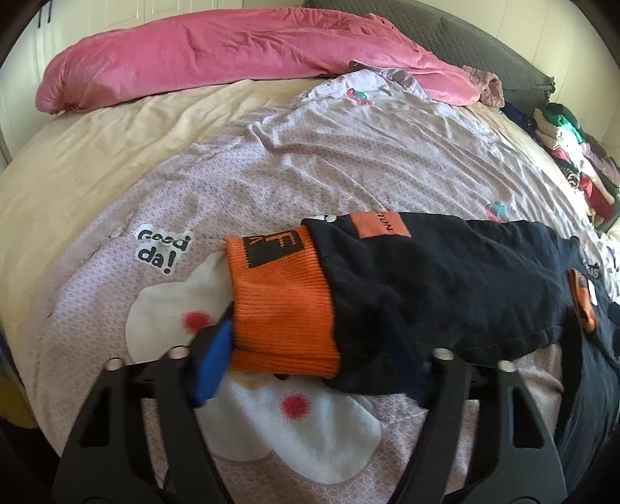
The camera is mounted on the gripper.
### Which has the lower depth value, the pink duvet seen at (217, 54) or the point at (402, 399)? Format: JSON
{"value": "point at (402, 399)"}

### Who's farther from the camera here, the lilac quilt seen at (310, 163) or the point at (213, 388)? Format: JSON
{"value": "lilac quilt seen at (310, 163)"}

